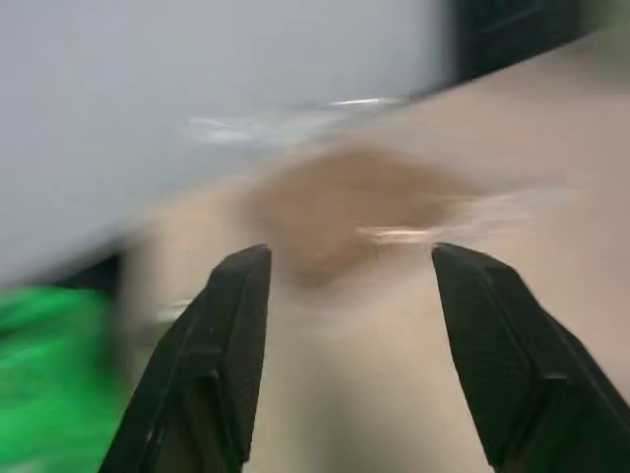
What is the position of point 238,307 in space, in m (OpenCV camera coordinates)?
(-0.013, 0.012, 0.068)

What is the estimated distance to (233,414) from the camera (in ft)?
0.21

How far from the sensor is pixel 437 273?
10.0 centimetres

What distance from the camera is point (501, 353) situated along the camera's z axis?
0.07 meters

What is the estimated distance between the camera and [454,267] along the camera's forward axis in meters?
0.09

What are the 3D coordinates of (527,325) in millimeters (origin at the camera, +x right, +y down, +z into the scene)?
(35, 14, 63)

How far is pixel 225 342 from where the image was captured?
2.41 inches

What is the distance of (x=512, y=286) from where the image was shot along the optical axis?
0.07 metres

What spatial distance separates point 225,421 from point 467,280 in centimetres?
5.3

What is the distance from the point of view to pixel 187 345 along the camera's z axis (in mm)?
61

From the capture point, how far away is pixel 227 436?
0.211 feet

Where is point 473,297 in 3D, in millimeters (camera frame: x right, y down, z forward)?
(31, 12, 75)

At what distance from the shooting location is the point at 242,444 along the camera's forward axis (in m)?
0.07
